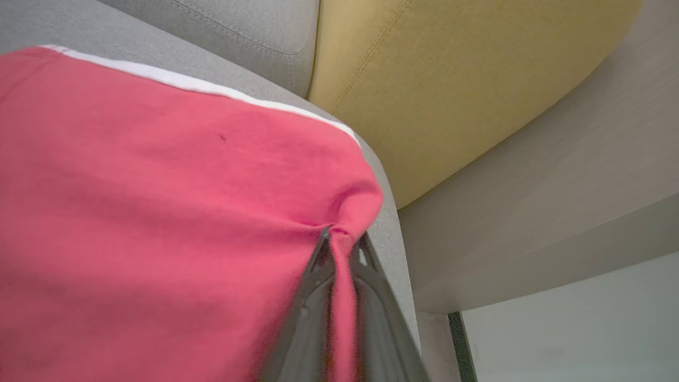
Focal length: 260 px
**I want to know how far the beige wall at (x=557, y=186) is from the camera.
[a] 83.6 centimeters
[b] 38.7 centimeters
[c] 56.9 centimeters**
[b] 38.7 centimeters

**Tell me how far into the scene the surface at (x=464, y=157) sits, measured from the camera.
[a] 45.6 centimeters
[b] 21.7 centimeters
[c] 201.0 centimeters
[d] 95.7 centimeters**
[a] 45.6 centimeters

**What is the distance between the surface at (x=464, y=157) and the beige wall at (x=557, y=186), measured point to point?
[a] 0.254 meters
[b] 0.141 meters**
[b] 0.141 meters

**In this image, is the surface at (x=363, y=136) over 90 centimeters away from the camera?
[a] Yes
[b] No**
[b] No

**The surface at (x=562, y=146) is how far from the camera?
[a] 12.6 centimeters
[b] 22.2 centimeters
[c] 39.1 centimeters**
[c] 39.1 centimeters

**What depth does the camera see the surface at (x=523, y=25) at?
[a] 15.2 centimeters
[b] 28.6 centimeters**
[b] 28.6 centimeters

